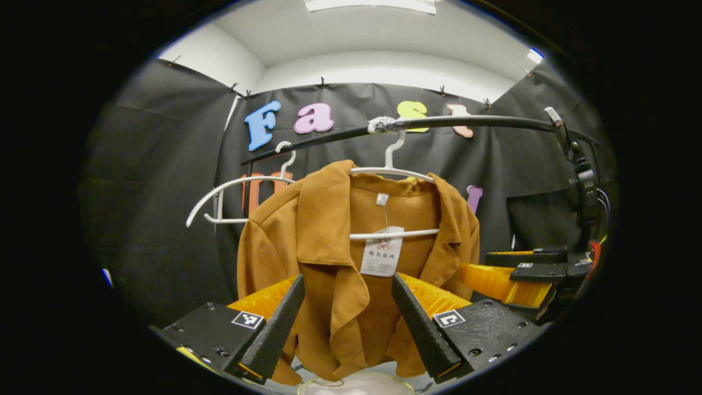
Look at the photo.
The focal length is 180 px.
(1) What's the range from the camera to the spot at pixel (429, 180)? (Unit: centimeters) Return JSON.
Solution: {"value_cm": 22.6}
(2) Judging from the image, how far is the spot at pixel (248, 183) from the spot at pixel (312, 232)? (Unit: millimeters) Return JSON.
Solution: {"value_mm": 344}
